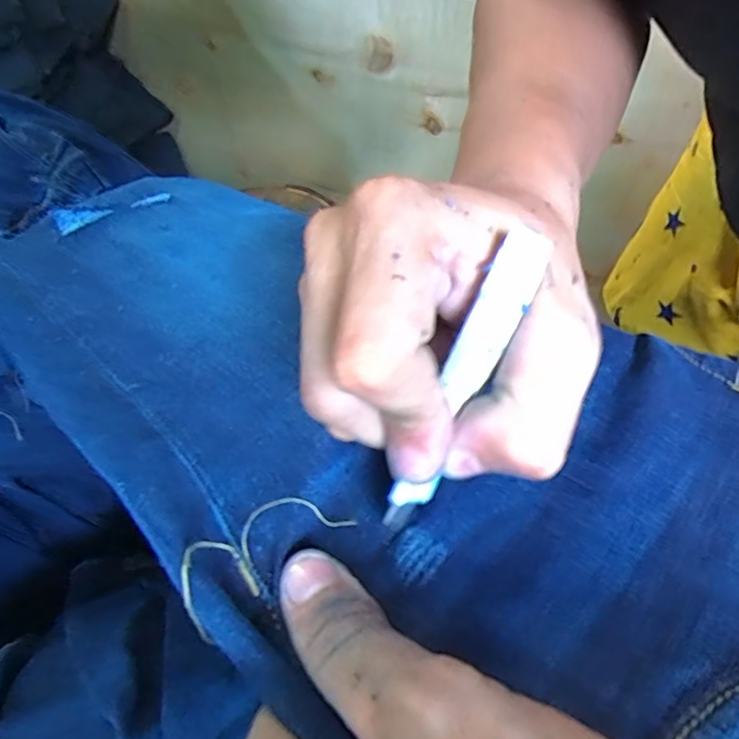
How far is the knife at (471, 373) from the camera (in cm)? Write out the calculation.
Opposite edges: (537, 232), (388, 527)
Physical span across the view ≈ 9.4 cm
Apparent span = √((537 - 388)² + (527 - 232)²) = 330 px
Focal length ≈ 550 px
Distance from the camera = focal length · physical span / apparent span = 550 · 9.4 / 330 = 15.7 cm
